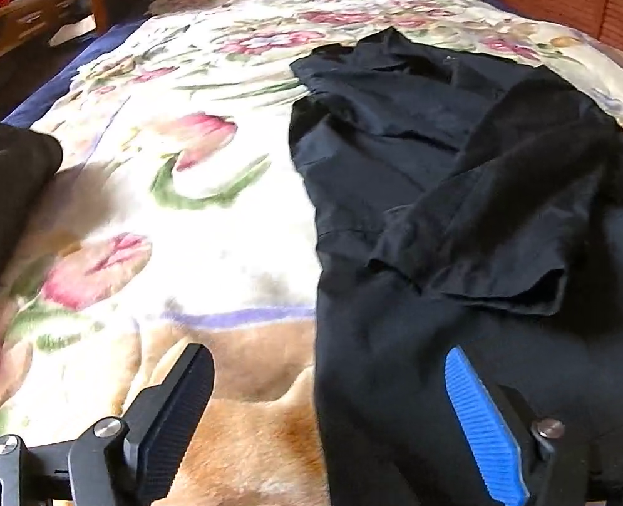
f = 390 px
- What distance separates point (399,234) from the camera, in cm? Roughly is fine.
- 20 cm
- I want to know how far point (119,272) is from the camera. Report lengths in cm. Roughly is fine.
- 22 cm
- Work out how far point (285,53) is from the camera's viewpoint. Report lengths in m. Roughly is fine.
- 0.57 m
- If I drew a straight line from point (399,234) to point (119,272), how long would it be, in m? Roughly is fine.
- 0.17 m
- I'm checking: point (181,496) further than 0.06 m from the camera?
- Yep
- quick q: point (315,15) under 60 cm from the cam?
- Nope
